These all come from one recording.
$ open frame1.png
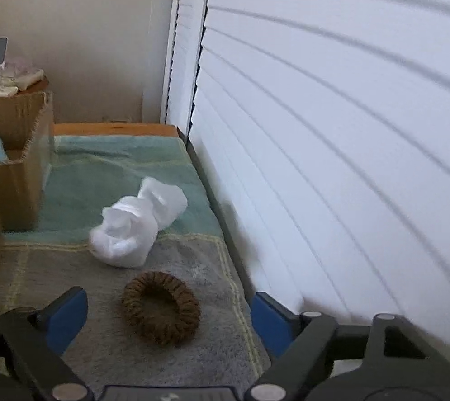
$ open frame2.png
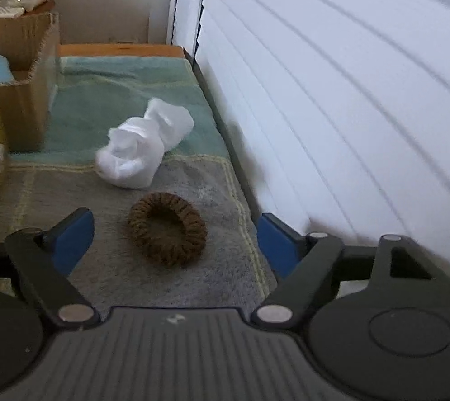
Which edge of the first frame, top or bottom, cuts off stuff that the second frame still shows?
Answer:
bottom
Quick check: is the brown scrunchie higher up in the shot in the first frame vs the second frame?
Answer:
no
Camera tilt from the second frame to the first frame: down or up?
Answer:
up
